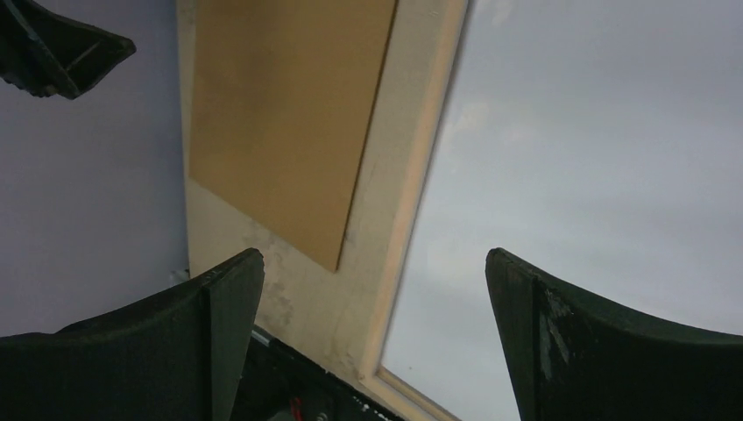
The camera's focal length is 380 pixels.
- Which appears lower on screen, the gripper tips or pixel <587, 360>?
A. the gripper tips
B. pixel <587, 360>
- B. pixel <587, 360>
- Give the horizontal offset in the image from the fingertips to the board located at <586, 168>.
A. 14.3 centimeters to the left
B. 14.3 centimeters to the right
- B. 14.3 centimeters to the right
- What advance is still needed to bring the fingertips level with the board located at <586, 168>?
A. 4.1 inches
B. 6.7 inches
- A. 4.1 inches
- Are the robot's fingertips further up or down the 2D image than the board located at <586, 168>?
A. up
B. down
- B. down
